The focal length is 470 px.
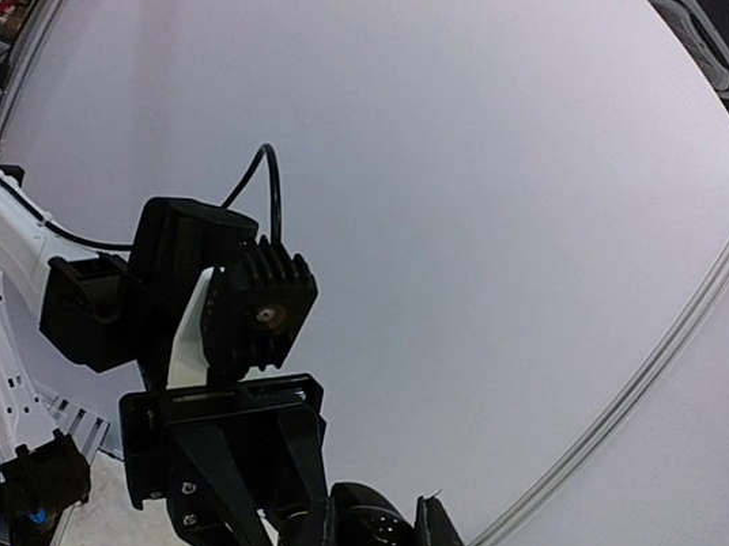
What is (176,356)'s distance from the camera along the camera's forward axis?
19.5cm

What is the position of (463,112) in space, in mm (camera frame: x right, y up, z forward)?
(114, 188, 511)

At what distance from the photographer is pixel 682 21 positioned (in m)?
1.651

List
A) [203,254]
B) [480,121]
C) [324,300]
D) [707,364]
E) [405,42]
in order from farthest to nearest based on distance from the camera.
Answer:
1. [707,364]
2. [324,300]
3. [480,121]
4. [405,42]
5. [203,254]

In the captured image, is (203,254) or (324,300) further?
(324,300)

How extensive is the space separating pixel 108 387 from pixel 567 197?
0.686 metres

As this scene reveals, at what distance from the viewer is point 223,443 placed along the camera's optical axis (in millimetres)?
173

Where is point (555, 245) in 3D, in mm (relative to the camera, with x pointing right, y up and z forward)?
(258, 38, 592)

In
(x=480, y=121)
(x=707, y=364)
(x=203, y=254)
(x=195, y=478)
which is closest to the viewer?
(x=195, y=478)

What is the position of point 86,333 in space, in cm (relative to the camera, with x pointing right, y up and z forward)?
(-17.9, -3.8, 26.0)

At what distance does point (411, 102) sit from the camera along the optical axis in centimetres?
49.9

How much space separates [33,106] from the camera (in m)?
0.430

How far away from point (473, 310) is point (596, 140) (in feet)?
0.934

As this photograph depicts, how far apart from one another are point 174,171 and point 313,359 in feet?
0.967

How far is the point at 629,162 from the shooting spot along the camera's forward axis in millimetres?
563

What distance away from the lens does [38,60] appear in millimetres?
411

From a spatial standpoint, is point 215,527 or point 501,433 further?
point 501,433

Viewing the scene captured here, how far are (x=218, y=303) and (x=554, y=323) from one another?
58.8 centimetres

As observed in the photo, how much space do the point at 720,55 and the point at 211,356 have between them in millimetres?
2670

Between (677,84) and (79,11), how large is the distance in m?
0.786

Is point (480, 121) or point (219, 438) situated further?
point (480, 121)

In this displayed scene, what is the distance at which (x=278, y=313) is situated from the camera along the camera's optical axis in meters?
0.167

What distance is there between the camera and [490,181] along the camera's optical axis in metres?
0.547
